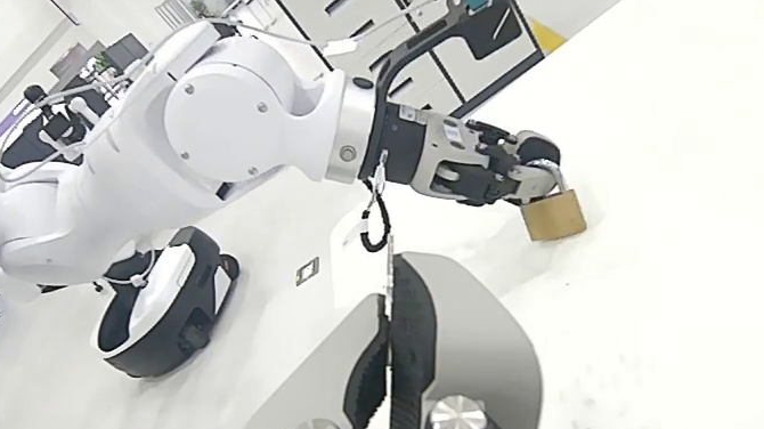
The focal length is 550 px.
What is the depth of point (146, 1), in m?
5.608
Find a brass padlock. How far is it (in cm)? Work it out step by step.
Location: (552, 216)
Endpoints: (521, 208), (574, 192)
Span in pixels = √((574 − 521)² + (208 − 192)²) = 55 px
Physical span ≈ 4.1 cm
Depth = focal length × physical span / span in pixels = 550 × 4.1 / 55 = 41.0 cm
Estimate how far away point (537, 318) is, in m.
0.405
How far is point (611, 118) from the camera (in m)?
0.502
